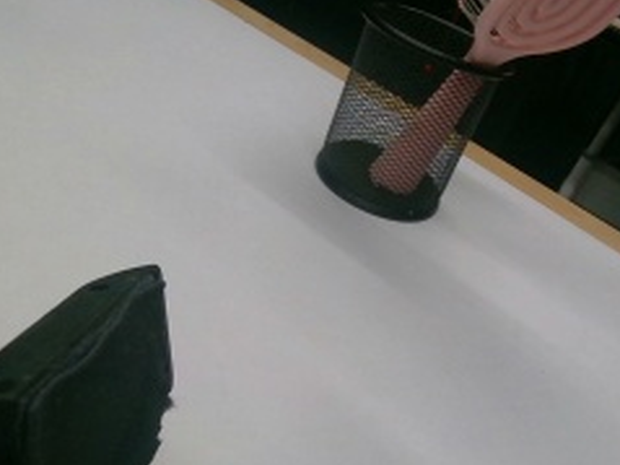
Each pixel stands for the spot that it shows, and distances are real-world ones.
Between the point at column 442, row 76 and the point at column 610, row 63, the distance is 57 inches.
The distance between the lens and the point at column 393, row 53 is 11 inches.
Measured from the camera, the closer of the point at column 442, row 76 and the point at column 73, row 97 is the point at column 442, row 76.
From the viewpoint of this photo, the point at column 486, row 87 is 11 inches away.
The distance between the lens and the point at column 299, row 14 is 61 inches.
